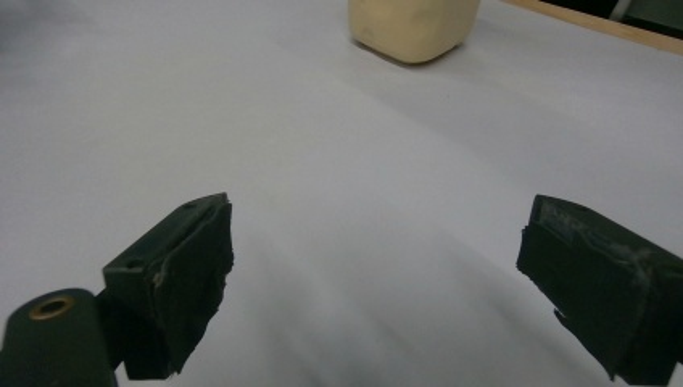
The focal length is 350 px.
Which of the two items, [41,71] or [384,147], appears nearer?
[384,147]

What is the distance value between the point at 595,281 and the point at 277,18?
1.097ft

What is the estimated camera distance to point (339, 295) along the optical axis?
0.145 metres

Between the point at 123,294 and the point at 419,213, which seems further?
the point at 419,213

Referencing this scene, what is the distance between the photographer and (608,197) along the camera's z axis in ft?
0.598

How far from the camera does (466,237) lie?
164 millimetres

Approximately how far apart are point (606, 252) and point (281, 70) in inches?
9.59

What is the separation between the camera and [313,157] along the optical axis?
0.659 ft

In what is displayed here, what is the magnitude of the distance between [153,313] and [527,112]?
0.245 m

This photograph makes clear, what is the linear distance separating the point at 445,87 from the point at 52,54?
0.309 metres

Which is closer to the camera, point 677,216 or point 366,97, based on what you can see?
point 677,216

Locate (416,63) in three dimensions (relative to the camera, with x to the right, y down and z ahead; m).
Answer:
(0.059, -0.101, 0.274)

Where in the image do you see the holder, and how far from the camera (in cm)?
[414, 26], 24.2 cm

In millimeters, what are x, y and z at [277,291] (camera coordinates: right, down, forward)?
(-26, 41, 146)

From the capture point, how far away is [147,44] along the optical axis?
0.958 feet

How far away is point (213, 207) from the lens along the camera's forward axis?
0.084 m

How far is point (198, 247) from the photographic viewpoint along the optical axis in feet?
0.246

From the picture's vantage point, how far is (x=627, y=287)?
0.064 meters
